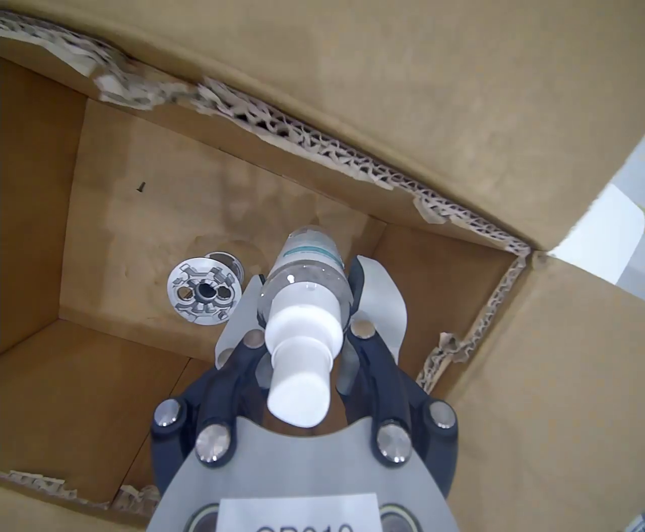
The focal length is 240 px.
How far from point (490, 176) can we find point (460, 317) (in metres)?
0.077

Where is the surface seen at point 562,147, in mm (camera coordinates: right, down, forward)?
(86, -42, 81)

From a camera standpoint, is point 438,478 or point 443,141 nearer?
point 438,478

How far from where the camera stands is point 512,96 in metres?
0.073

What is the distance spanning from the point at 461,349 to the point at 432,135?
0.103 metres

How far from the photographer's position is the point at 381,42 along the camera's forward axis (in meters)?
0.066

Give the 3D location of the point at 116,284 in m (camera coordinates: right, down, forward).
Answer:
(-0.204, 0.019, 0.236)

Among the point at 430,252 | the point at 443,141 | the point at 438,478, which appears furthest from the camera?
the point at 430,252

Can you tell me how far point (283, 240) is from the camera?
24.3cm

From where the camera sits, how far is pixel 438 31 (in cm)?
6.5

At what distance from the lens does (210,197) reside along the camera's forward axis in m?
0.224

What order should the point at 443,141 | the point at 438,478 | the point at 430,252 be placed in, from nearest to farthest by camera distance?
the point at 438,478 < the point at 443,141 < the point at 430,252

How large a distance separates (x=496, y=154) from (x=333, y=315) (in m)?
0.080

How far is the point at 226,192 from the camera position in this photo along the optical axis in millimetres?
224

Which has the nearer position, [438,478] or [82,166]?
[438,478]

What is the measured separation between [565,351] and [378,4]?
0.162m

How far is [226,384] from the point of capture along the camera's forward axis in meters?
0.071

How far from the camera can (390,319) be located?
100 millimetres

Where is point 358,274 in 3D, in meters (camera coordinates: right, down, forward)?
(0.018, 0.005, 0.118)

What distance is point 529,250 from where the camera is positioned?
4.16 inches

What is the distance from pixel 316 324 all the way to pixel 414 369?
0.337ft

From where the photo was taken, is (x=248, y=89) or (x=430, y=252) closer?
(x=248, y=89)

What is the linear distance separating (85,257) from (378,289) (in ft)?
0.919
